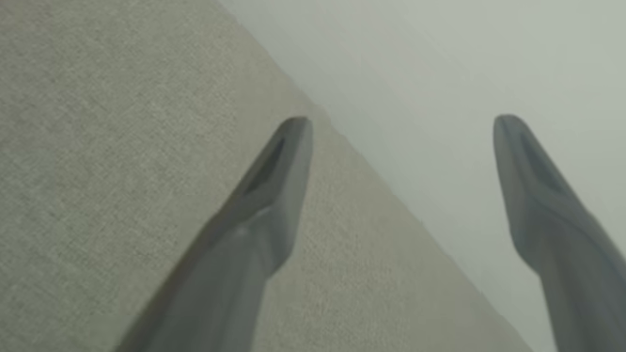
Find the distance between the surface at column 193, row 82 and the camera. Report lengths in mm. 334 mm.
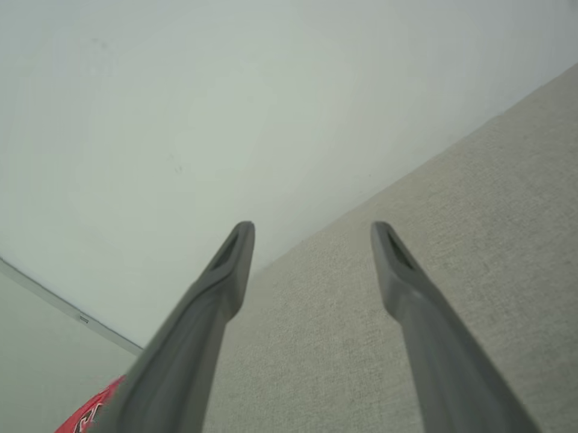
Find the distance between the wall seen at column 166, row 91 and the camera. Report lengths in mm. 586 mm.
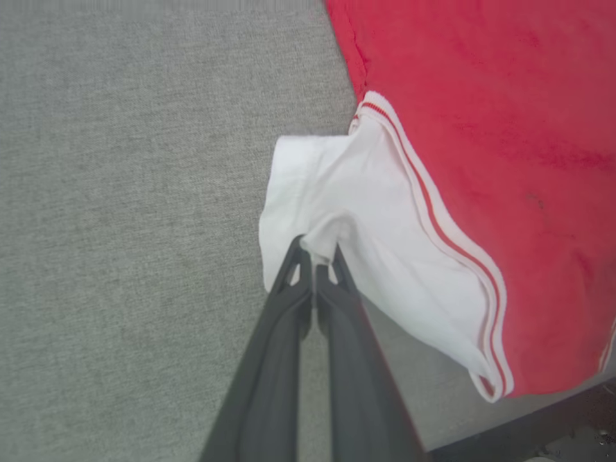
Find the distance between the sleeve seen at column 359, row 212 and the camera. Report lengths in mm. 150 mm.
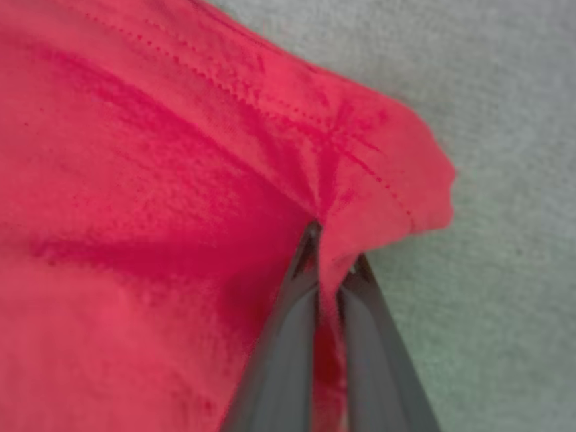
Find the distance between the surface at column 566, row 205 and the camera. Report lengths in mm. 87 mm.
